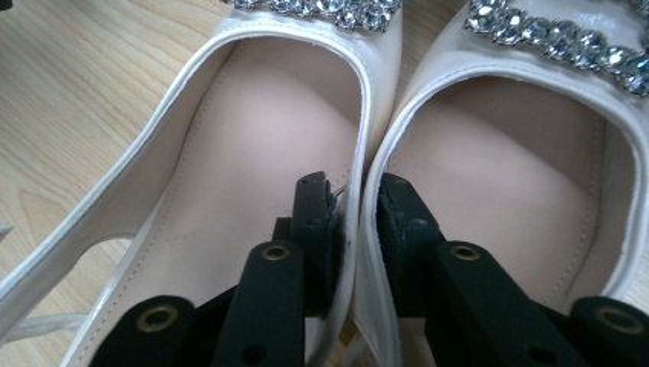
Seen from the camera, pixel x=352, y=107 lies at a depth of 4.7 in.
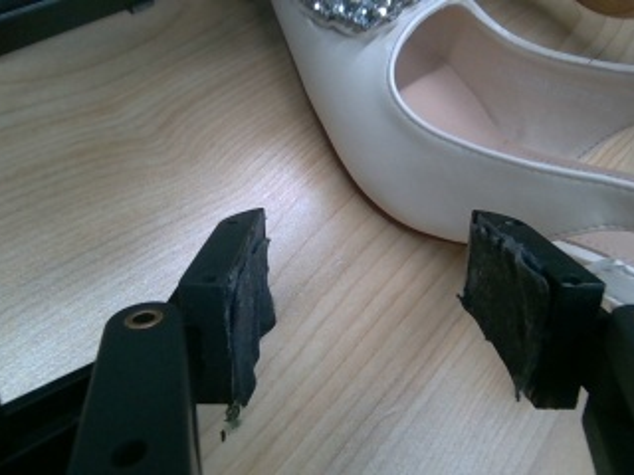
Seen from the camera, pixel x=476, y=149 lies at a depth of 4.8 in.
